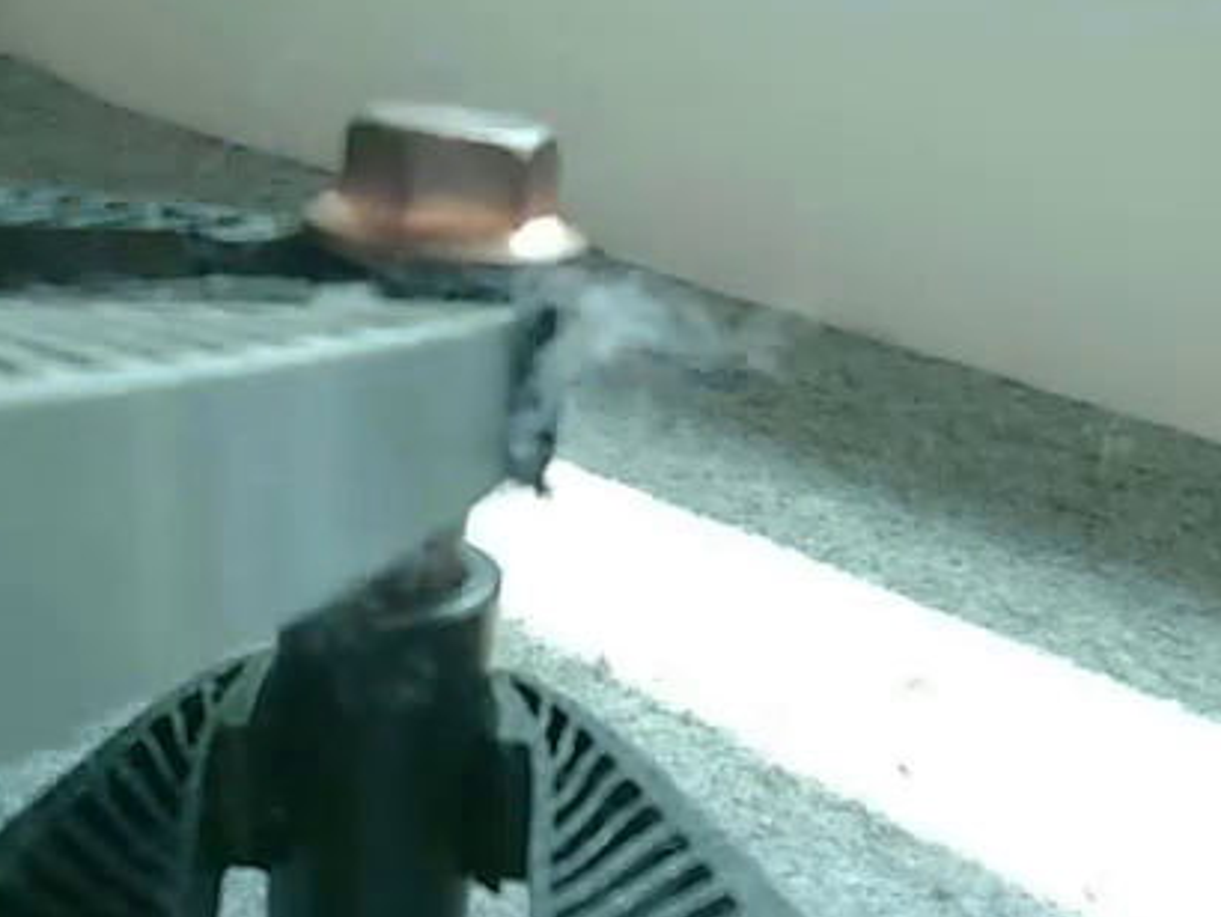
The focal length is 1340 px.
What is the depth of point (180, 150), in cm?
62.4
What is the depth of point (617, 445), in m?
0.413
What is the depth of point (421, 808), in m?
0.117
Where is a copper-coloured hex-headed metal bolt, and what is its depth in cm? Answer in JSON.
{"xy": [445, 186], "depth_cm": 10.3}
